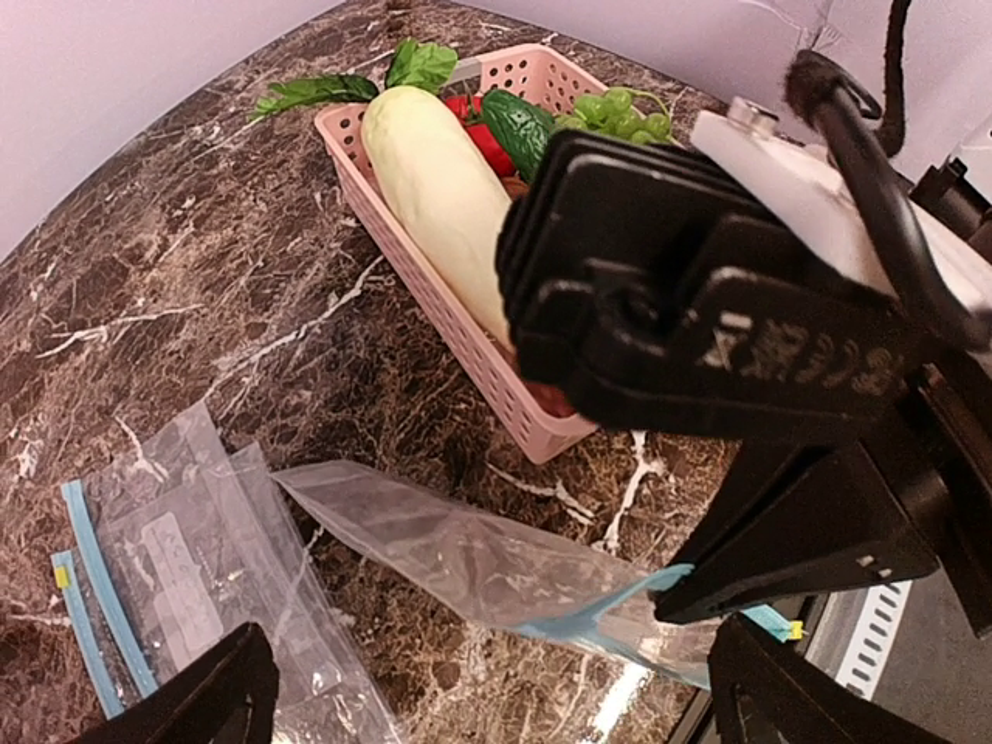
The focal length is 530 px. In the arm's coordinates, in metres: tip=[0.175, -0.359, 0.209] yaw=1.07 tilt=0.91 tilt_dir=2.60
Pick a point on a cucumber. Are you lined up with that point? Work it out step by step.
Cucumber: at (521, 127)
Where the gripper would land, going straight down: (477, 643)
Offset right in the image ~ 0.025 m
Offset up in the image ~ 0.262 m
Image right, in the arm's axes = (cos(yaw), sin(yaw)) = (cos(1.07), sin(1.07)) = (0.480, 0.877)
Image up, in the arm's axes = (-sin(yaw), cos(yaw)) = (-0.877, 0.480)
Move = offset right * image right + offset up * image up = 0.025 * (0.480, 0.877) + 0.262 * (-0.877, 0.480) = (-0.218, 0.148) m
New position = tip + move = (0.175, -0.359) + (-0.218, 0.148) = (-0.043, -0.211) m
Distance to move = sqrt((-0.218)**2 + 0.148**2) = 0.263 m
Lined up (within 0.02 m)? 0.263 >= 0.02, so no
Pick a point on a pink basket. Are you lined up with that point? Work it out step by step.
Pink basket: at (532, 70)
Where the gripper would land, going straight down: (477, 643)
Offset right in the image ~ 0.049 m
Offset up in the image ~ 0.425 m
Image right, in the arm's axes = (cos(yaw), sin(yaw)) = (cos(1.07), sin(1.07)) = (0.480, 0.877)
Image up, in the arm's axes = (-sin(yaw), cos(yaw)) = (-0.877, 0.480)
Move = offset right * image right + offset up * image up = 0.049 * (0.480, 0.877) + 0.425 * (-0.877, 0.480) = (-0.349, 0.247) m
New position = tip + move = (0.175, -0.359) + (-0.349, 0.247) = (-0.174, -0.112) m
Distance to move = sqrt((-0.349)**2 + 0.247**2) = 0.428 m
Lined up (within 0.02 m)? 0.428 >= 0.02, so no
